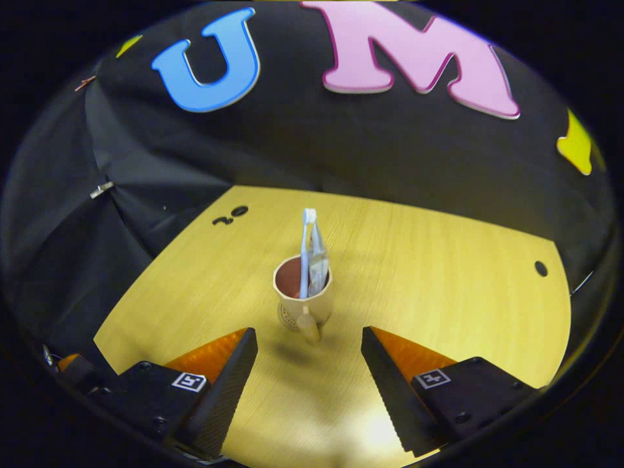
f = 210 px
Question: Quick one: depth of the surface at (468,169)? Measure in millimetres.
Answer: Approximately 323 mm.

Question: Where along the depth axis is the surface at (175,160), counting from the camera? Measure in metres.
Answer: Looks like 0.590 m.

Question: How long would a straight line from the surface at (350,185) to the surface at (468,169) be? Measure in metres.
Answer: roughly 0.298 m

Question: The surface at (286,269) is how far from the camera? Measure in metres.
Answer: The depth is 0.282 m.

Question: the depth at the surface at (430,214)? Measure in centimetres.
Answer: Around 46.7 cm.

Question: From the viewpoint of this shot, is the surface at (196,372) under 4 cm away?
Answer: No

